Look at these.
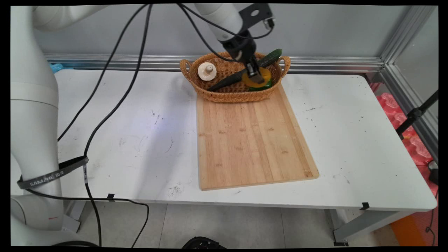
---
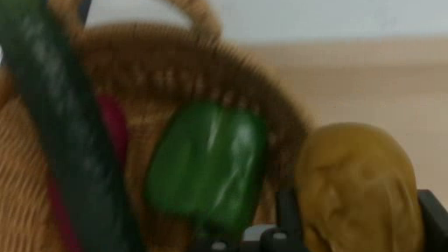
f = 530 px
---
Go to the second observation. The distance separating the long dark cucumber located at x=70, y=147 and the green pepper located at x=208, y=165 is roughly 0.08 m.
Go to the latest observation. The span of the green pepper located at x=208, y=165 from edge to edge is 0.07 m.
